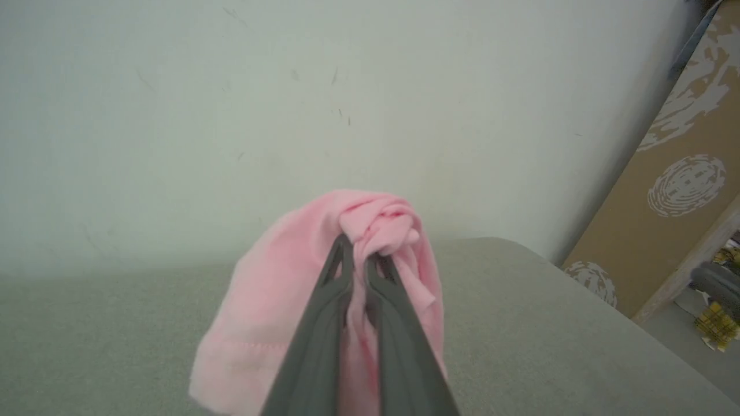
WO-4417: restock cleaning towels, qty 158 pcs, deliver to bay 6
Query: Identify whichever of the spot at pixel (348, 69) and the spot at pixel (621, 173) lies farther from the camera.
Result: The spot at pixel (621, 173).
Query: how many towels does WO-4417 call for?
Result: WO-4417 calls for 158 pcs.
Query: does the spot at pixel (187, 344) sit further than 40 cm away from the lens
Answer yes or no.
Result: No.
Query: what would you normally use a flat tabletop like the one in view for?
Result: putting things on or working at
Query: 30 cm — is the spot at pixel (256, 31) closer than that to the camera? Answer yes or no.
Result: No.
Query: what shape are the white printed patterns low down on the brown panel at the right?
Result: roughly round
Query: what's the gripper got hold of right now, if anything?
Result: It's holding a bunched-up piece of pink cloth.
Query: Could you estimate how far the brown patterned board at (683, 185) is from the camera? (in centimetres)
Result: 63.7 cm.
